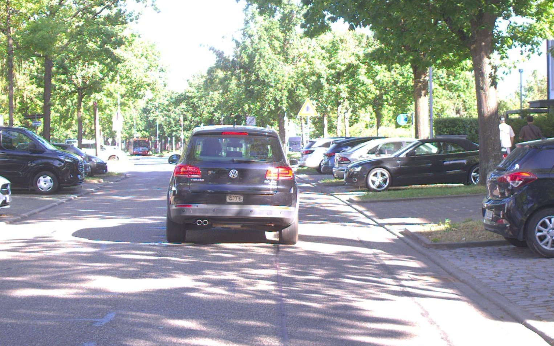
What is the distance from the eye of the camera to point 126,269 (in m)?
14.0

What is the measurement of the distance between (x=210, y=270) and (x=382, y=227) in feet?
23.3

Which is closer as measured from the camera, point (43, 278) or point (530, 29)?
point (43, 278)

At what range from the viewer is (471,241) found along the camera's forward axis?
676 inches

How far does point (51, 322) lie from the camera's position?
1002 cm

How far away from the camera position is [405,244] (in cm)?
1789

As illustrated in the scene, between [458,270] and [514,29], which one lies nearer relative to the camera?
[458,270]

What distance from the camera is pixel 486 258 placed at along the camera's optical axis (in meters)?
15.8

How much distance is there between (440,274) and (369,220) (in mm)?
8333

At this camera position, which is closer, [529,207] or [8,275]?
[8,275]

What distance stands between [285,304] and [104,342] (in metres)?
2.64

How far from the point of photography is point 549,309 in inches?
438

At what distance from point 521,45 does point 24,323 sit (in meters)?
22.9

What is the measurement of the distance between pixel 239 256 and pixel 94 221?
24.0ft

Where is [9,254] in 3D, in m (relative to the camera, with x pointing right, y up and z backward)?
(-3.49, -1.06, -16.25)

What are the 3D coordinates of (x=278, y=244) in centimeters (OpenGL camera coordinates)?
(2, -97, -1711)

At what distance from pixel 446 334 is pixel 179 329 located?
206 cm

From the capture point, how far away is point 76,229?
20.1 meters

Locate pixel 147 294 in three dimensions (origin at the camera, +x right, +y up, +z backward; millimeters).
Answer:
(-1210, -1133, -11698)

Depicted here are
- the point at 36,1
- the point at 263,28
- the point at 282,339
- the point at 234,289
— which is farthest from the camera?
the point at 263,28

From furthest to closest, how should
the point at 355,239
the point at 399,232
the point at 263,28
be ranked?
the point at 263,28
the point at 399,232
the point at 355,239

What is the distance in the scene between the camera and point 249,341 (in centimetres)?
916

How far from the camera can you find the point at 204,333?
31.3 feet
